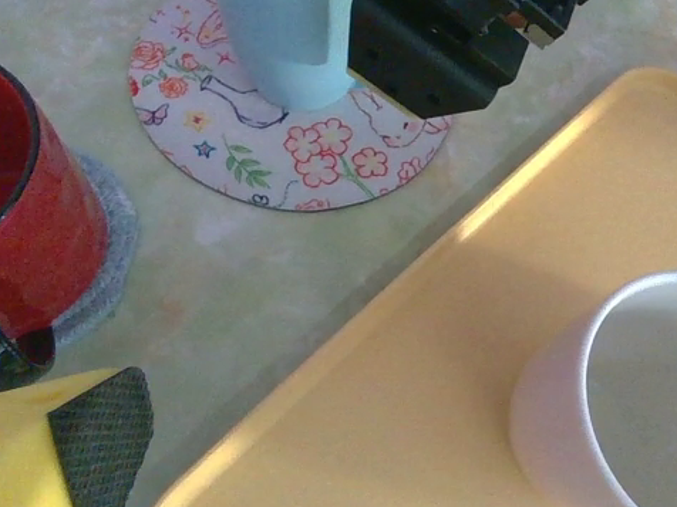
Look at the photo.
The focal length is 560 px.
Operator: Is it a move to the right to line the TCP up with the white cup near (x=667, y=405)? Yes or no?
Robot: Yes
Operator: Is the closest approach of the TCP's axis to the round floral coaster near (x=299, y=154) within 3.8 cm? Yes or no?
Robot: No
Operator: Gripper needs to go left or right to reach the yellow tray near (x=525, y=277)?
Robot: Right
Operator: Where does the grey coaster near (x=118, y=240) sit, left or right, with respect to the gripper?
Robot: Left
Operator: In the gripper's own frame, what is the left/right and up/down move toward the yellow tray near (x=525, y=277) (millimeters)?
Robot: 53 mm right; 103 mm down
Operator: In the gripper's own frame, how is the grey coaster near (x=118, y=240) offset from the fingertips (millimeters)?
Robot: 138 mm left; 72 mm down; 140 mm forward
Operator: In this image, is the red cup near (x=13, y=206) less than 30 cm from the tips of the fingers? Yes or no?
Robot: Yes
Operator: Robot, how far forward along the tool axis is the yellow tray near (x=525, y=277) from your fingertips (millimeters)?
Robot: Roughly 156 mm
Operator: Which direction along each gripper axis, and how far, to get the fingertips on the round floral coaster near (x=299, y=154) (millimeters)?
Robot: 64 mm left; 55 mm down; 197 mm forward
